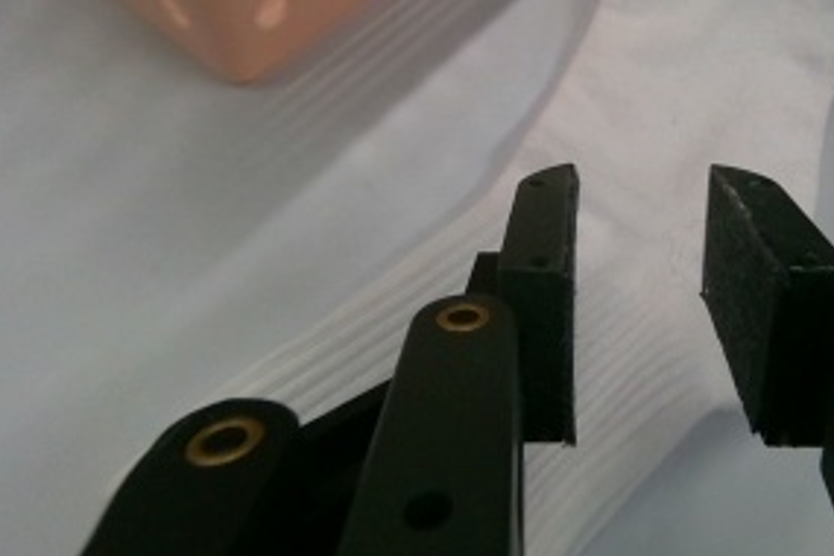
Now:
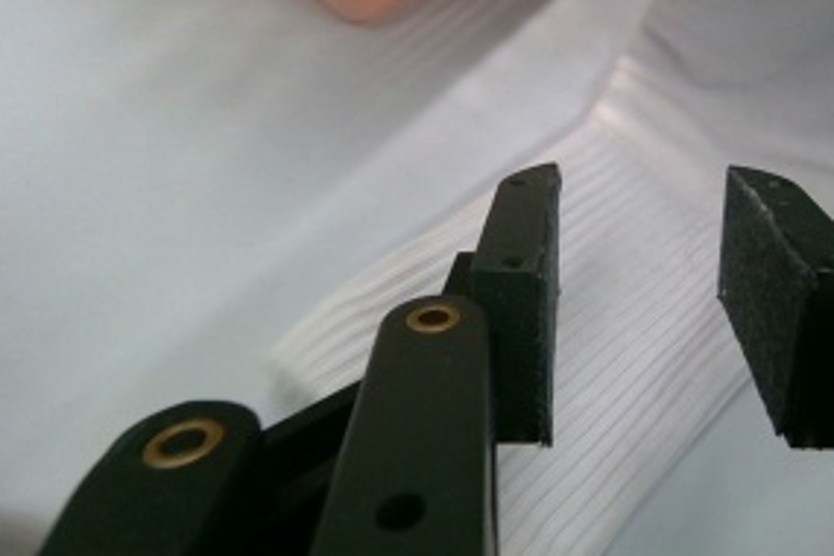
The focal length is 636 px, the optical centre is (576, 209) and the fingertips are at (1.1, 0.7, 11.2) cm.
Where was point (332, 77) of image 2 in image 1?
[213, 144]
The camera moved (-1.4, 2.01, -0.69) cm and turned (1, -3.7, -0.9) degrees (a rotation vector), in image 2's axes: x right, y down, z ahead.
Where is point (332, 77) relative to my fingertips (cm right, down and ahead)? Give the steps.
Same point in image 1: (213, 144)
Lens distortion: small
With the camera's turn undone = (213, 144) rotated by (-1, 3.7, 0.9) degrees = (267, 152)
Parallax in y = 152 - 77 = 75 px
Pixels from centre = 152 - 209 = -57 px
Depth = (focal length * move down - pixels from centre * move ahead) / parallax = (636 * 2.01 - (-57) * (-0.69)) / 75 = (1278.36 - 39.33) / 75 = 1239.03 / 75 = 16.5 cm
Right of the camera = (x - centre x) * depth / focal length = (332 - 576) * 16.5 / 636 = -6.3 cm
Down from the camera = (y - centre y) * depth / focal length = (77 - 209) * 16.5 / 636 = -3.4 cm
From the fingertips = (right, down, depth) - fingertips = (-6.3, -3.4, 16.5) - (1.1, 0.7, 11.2) = (-7.4, -4.1, 5.3) cm
Between the fingers? no
